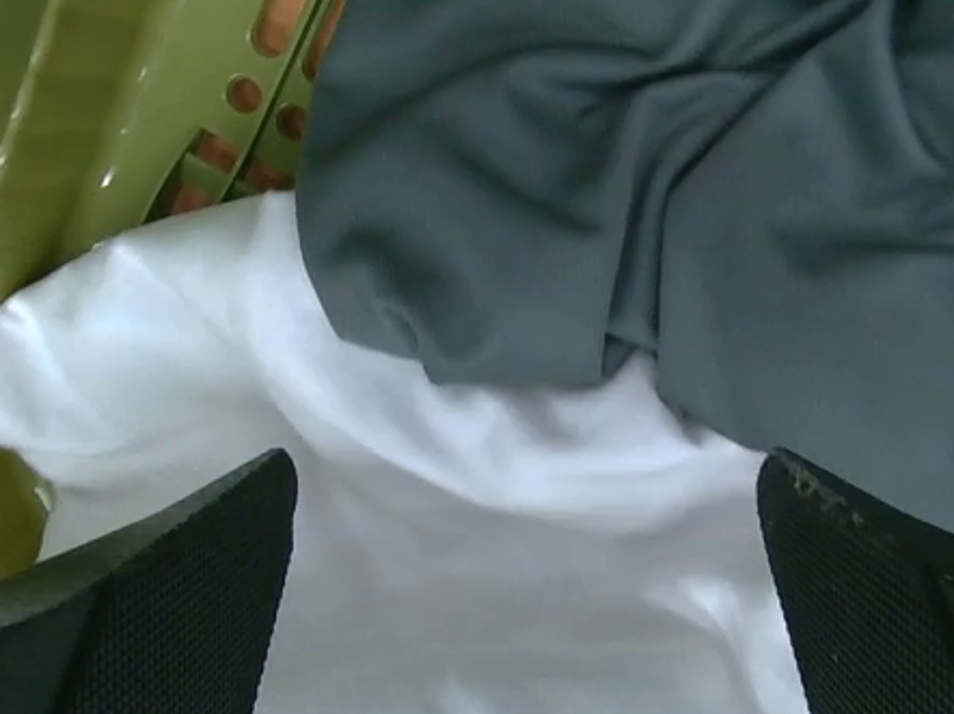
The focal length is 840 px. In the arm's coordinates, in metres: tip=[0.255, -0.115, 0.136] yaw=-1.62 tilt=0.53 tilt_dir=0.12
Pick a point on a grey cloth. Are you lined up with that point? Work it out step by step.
Grey cloth: at (853, 134)
Where the gripper would land: (550, 382)
Offset right in the image ≈ 0.061 m
Offset up in the image ≈ 0.056 m
Image right, in the arm's axes = (cos(yaw), sin(yaw)) = (cos(-1.62), sin(-1.62)) = (-0.049, -0.999)
Image up, in the arm's axes = (-sin(yaw), cos(yaw)) = (0.999, -0.049)
Move = offset right · image right + offset up · image up = 0.061 · (-0.049, -0.999) + 0.056 · (0.999, -0.049) = (0.053, -0.064) m
New position = tip + move = (0.255, -0.115) + (0.053, -0.064) = (0.308, -0.179) m
Distance to move = √(0.053² + (-0.064)²) = 0.083 m
Lined up (within 0.02 m)? 0.083 ≥ 0.02, so no
